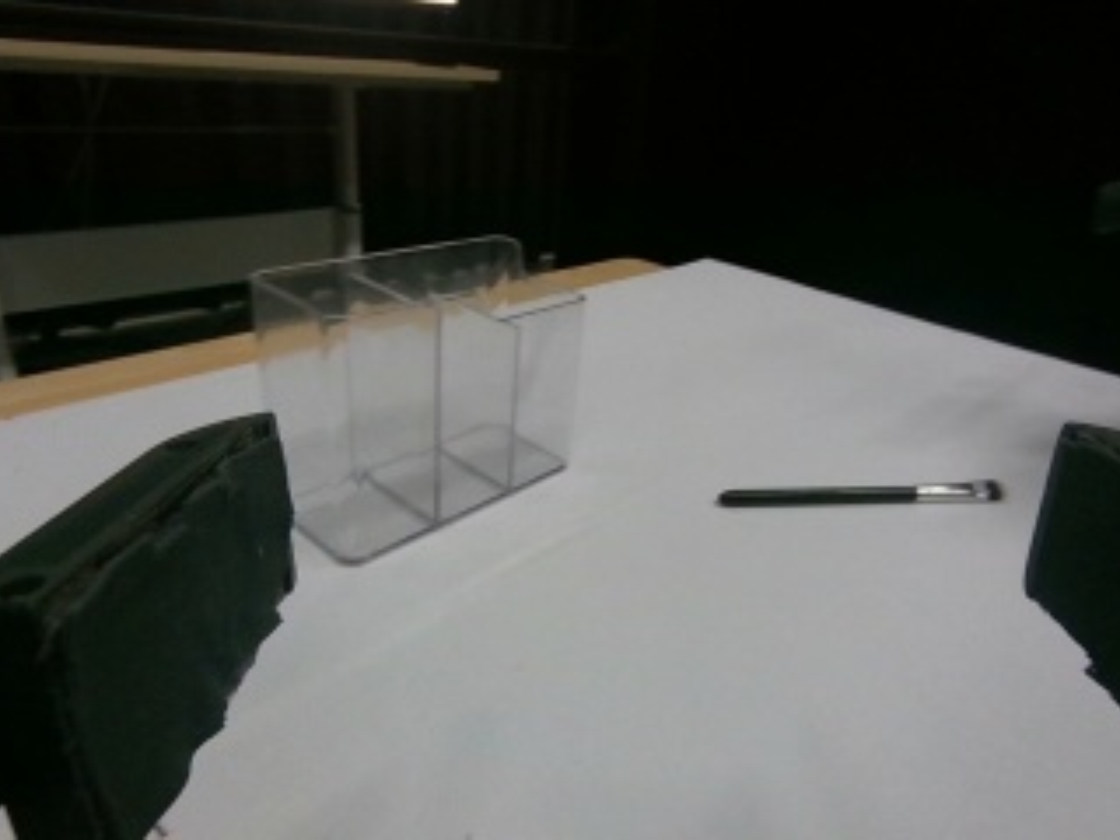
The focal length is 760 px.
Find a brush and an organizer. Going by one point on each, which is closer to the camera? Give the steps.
Brush: pixel (866, 491), depth ≈ 37.2 cm
Organizer: pixel (414, 393), depth ≈ 28.1 cm
Compare the depths: 28.1 < 37.2
Closer to the camera: organizer
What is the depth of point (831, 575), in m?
0.313
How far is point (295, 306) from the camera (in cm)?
26.3
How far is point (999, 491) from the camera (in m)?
0.388
